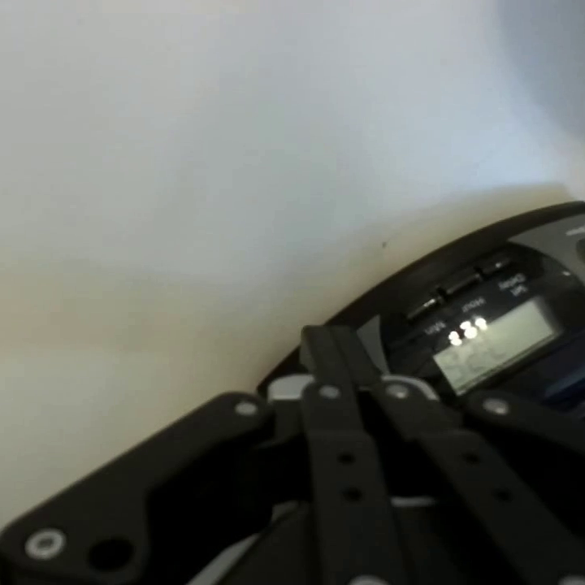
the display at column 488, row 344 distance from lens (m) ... 0.17
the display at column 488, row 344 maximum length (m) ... 0.03
